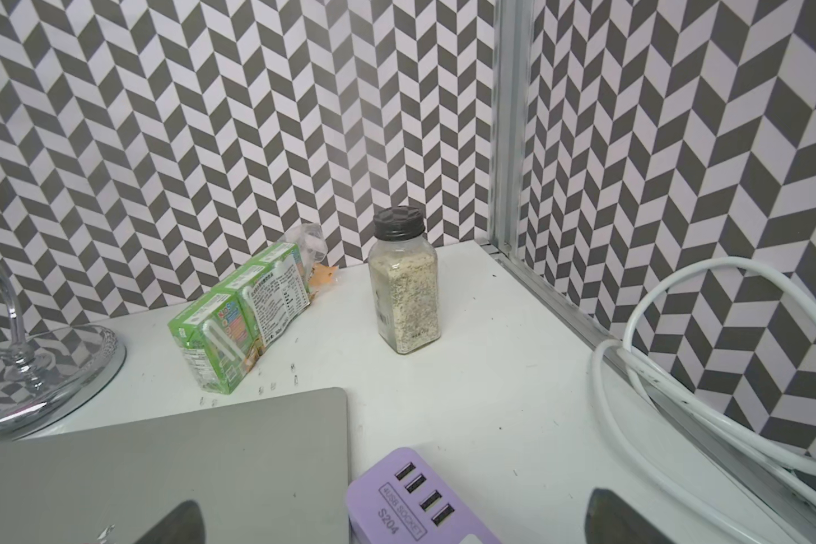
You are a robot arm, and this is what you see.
In gripper coordinates, the vertical delta from the gripper's pointing axis to the purple power strip is nine centimetres down.
The distance from the camera to the purple power strip is nineteen centimetres.
In camera coordinates, the laptop at (35,512) has a depth of twenty-five centimetres.
The TCP must translate sideways to align with the laptop at (35,512), by twenty-two centimetres to the left.
From the hand's current position, the purple power strip is to the right.
